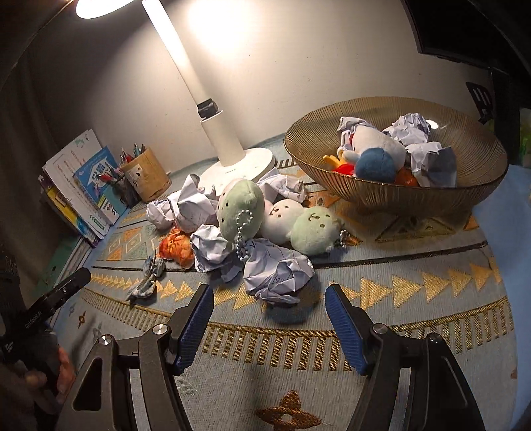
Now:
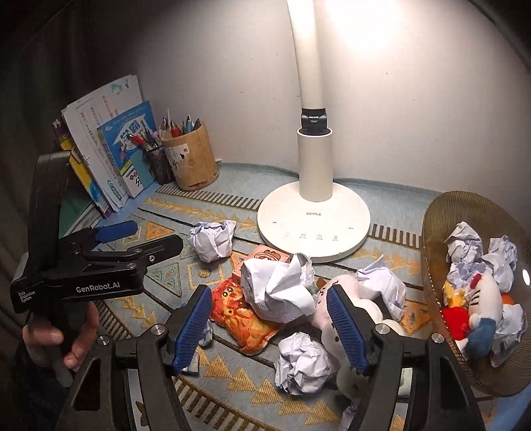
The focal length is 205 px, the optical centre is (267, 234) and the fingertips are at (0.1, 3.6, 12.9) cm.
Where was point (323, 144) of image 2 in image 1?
[217, 121]
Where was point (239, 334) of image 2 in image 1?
[177, 252]
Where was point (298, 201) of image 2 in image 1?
[221, 169]
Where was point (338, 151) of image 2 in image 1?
[242, 125]
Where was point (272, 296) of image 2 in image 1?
[179, 202]
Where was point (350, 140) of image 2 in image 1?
[246, 113]
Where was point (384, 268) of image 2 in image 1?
[277, 174]
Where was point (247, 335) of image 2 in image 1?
[180, 249]
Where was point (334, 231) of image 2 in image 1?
[244, 174]
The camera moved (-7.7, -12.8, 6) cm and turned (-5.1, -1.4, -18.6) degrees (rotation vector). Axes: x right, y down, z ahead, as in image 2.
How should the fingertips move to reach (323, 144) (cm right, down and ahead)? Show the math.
Same point in image 1: (217, 121)
Lens distortion: too large to triangulate
Depth ~ 22.7 cm
Right of the camera ~ 6.7 cm
Down from the camera ~ -11.1 cm
From the fingertips = (right, down, depth) - fingertips = (6.7, -11.1, 22.7) - (0.1, 3.6, 12.9) = (6.6, -14.7, 9.8) cm
Would closing now pinch that exact spot? no
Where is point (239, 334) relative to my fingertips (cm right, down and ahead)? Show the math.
Same point in image 1: (177, 252)
Lens distortion: too large to triangulate
Depth ~ 17.5 cm
Right of the camera ~ -2.6 cm
Down from the camera ~ 9.3 cm
From the fingertips = (right, down, depth) - fingertips = (-2.6, 9.3, 17.5) - (0.1, 3.6, 12.9) = (-2.7, 5.7, 4.6) cm
Would closing now pinch that exact spot? no
